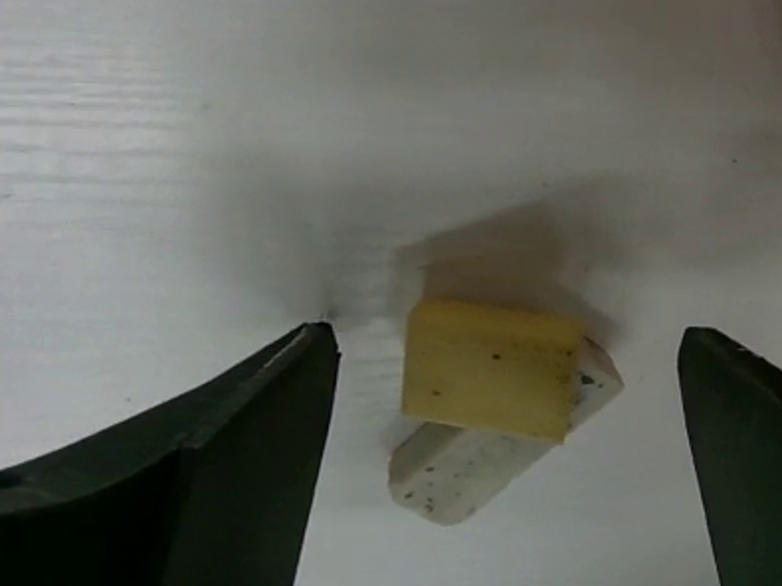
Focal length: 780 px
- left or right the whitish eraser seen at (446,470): Left
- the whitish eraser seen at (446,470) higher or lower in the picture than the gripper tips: Lower
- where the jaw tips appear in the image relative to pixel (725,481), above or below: Above
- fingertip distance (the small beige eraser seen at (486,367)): 0.7 cm
